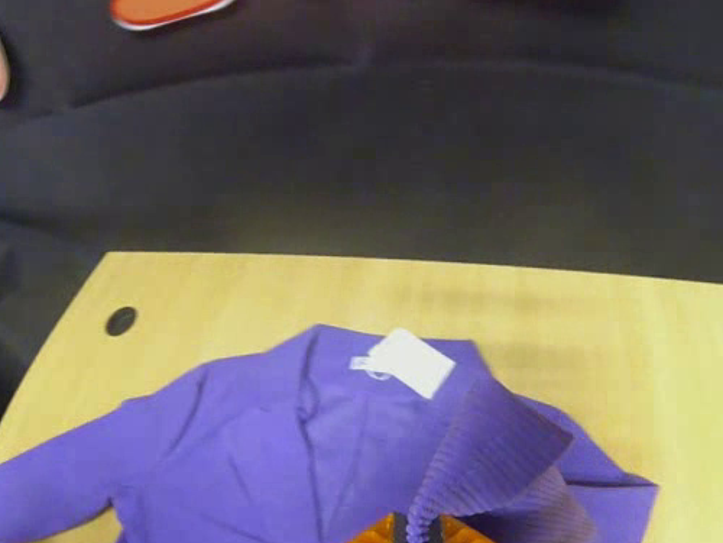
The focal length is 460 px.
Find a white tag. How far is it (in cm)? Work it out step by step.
Pixel: (409, 362)
Endpoints: (376, 344), (445, 379)
Apparent size = √((445 - 376)² + (379 - 344)²) = 77 px
Actual size ≈ 8.2 cm
Depth = focal length × actual size / apparent size = 460 × 8.2 / 77 = 49.0 cm
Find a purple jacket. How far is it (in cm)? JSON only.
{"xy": [240, 484], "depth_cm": 37.9}
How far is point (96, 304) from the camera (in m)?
0.581
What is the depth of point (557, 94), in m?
0.286
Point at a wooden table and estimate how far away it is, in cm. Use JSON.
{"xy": [717, 484], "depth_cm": 34.6}
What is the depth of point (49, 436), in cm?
42.9
